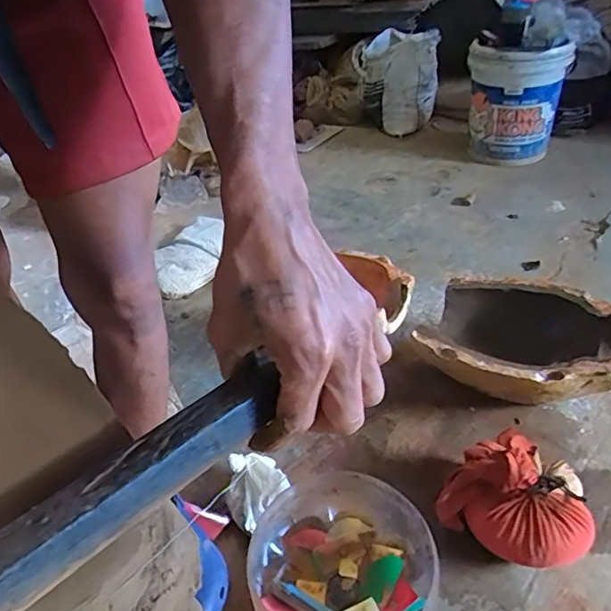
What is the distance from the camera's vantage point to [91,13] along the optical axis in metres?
0.417

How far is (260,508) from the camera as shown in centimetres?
82.1

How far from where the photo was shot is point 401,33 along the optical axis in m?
2.102

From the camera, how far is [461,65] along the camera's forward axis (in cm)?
194.6

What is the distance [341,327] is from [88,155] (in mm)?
313

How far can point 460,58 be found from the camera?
6.433 feet

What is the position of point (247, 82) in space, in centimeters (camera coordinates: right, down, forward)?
(-3.4, -13.2, 31.1)

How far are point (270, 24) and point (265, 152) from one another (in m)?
0.092

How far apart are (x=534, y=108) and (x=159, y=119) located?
1452 millimetres

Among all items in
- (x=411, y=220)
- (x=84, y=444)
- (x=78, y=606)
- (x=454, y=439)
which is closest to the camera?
(x=78, y=606)

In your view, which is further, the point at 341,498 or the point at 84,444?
the point at 341,498

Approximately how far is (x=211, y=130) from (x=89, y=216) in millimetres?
221

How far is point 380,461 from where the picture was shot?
0.923 m

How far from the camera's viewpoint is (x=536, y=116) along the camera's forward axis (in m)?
1.630

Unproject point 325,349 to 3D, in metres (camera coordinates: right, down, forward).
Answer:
(0.010, 0.023, 0.272)

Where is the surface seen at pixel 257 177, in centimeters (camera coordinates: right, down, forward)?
(-2.7, -7.3, 29.8)

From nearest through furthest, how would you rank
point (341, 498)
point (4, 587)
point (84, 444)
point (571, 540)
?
point (4, 587) < point (84, 444) < point (571, 540) < point (341, 498)

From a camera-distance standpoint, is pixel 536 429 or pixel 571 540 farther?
pixel 536 429

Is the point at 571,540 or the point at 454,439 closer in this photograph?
the point at 571,540

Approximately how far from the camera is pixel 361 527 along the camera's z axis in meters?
0.812

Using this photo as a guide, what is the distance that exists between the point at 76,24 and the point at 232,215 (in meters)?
0.251

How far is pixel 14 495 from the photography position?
0.901 ft

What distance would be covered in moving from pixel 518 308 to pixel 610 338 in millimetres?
176
